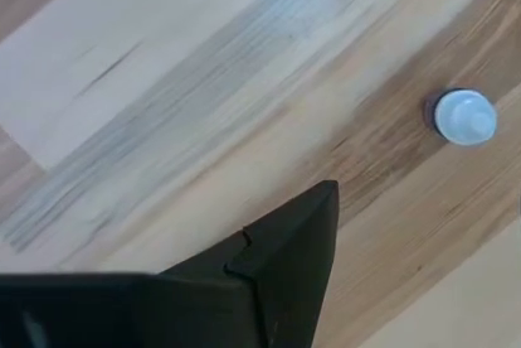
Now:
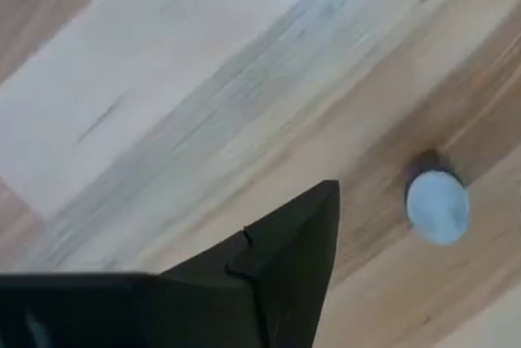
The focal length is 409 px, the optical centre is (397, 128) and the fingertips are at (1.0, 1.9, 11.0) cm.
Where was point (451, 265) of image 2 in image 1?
[444, 210]
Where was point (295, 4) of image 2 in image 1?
out of view
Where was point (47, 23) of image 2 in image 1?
out of view
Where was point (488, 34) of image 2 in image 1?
out of view
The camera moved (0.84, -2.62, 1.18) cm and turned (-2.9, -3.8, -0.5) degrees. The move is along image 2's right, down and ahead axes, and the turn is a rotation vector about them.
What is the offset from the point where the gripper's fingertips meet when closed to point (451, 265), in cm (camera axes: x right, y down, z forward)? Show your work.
Same point in image 1: (444, 210)
Lens distortion: small
With the camera's turn undone = (444, 210) rotated by (2.9, 3.8, 0.5) degrees = (471, 190)
Shift in y = 190 - 265 = -75 px
Pixels from centre = 190 - 128 = 62 px
Depth = (focal length * move down - pixels from centre * move ahead) / shift = (409 * (-2.62) - 62 * 1.18) / (-75) = (-1071.58 - 73.16) / (-75) = -1144.74 / (-75) = 15.3 cm
Right of the camera = (x - centre x) * depth / focal length = (451 - 397) * 15.3 / 409 = 2.0 cm
Down from the camera = (y - centre y) * depth / focal length = (265 - 128) * 15.3 / 409 = 5.1 cm
Offset = (right, down, depth) - fingertips = (2.0, 5.1, 15.3) - (1.0, 1.9, 11.0) = (1.0, 3.2, 4.3) cm
Between the fingers? no
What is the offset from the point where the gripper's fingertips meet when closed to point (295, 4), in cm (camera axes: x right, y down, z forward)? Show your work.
Same point in image 1: out of view, so can't triangulate
Estimated depth ≈ 13.9 cm
Right of the camera = (x - centre x) * depth / focal length = (295 - 397) * 13.9 / 409 = -3.5 cm
Down from the camera = (y - centre y) * depth / focal length = (4 - 128) * 13.9 / 409 = -4.2 cm
Offset = (right, down, depth) - fingertips = (-3.5, -4.2, 13.9) - (1.0, 1.9, 11.0) = (-4.5, -6.1, 2.9) cm
Between the fingers? no
